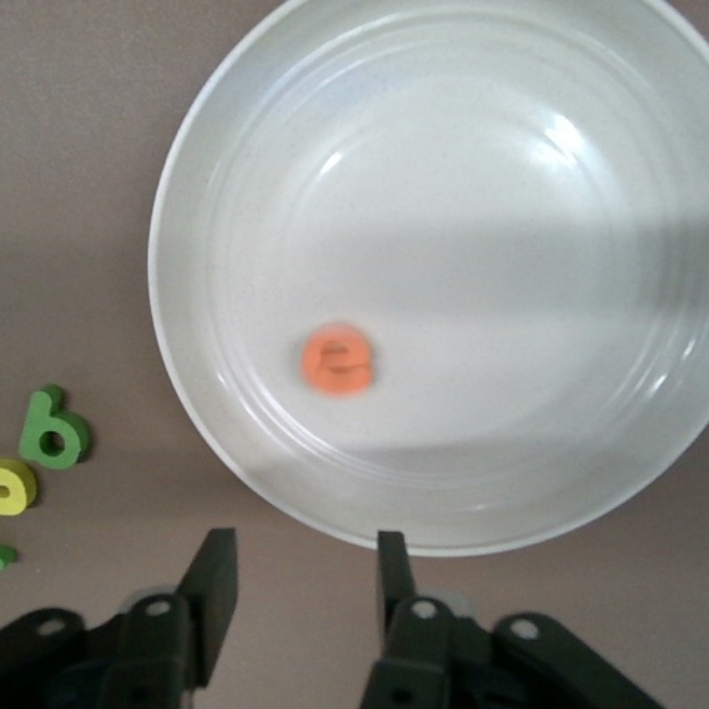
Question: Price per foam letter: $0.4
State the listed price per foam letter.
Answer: The listed price is $0.4 per foam letter.

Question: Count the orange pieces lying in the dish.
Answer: There is one orange piece in the dish.

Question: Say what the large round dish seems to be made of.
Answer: It seems to be made of plastic.

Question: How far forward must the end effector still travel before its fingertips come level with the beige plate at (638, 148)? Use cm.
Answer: 3.3 cm

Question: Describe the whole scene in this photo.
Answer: A large, shallow, off-white dish sits on a plain brownish surface, with a small orange letter-shaped piece inside it. To the left are a green piece shaped like a b, part of a yellow piece and a bit of another green one. Two black gripper fingers reach in from the bottom edge.

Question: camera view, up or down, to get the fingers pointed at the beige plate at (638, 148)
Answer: up

